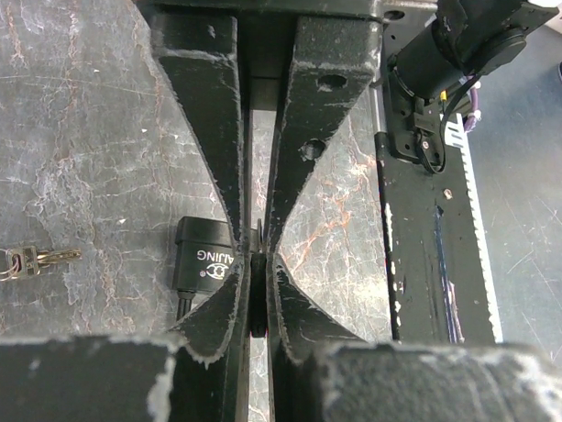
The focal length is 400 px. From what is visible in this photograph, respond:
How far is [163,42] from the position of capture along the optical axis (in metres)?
0.094

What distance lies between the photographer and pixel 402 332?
33.9cm

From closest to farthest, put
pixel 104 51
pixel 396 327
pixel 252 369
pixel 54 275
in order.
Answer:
pixel 252 369 → pixel 54 275 → pixel 104 51 → pixel 396 327

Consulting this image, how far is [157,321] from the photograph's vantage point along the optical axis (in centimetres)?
25.4

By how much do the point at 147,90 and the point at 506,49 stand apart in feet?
0.973

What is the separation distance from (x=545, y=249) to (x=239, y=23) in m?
0.485

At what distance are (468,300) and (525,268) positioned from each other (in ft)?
0.341

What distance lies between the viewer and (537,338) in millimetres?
408

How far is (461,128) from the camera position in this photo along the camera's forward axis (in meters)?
0.466

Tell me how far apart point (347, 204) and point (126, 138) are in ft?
0.632

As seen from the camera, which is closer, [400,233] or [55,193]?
[55,193]

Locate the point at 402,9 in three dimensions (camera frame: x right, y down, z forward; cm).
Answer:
(3.0, -5.1, 10.1)

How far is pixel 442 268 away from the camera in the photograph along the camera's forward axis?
0.382m

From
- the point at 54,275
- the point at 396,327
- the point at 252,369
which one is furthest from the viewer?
the point at 396,327

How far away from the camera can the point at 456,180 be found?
1.410 feet

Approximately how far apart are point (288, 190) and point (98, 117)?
198 millimetres

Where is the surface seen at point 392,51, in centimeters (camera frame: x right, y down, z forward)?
(12.2, -17.5, 44.1)

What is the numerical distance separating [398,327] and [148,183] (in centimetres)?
23.5

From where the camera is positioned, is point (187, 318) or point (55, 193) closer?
point (187, 318)

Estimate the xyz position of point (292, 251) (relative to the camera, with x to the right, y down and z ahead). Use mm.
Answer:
(8, 32, 315)

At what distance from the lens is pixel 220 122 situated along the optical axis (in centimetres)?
12.3

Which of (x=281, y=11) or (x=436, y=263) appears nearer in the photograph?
(x=281, y=11)

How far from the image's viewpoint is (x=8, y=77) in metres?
0.259
